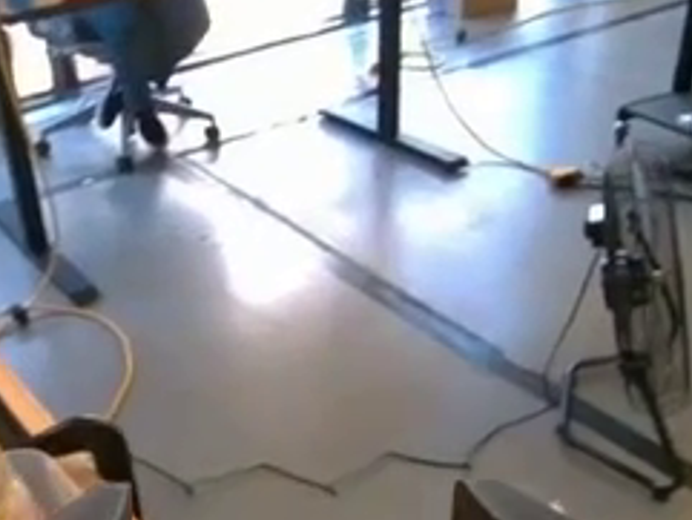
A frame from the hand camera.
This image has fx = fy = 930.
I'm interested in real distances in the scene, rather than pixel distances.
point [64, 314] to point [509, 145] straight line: 1.8 m
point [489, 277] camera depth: 2.7 m
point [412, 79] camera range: 4.2 m
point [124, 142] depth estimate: 3.6 m
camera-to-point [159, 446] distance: 2.0 m
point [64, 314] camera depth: 2.5 m
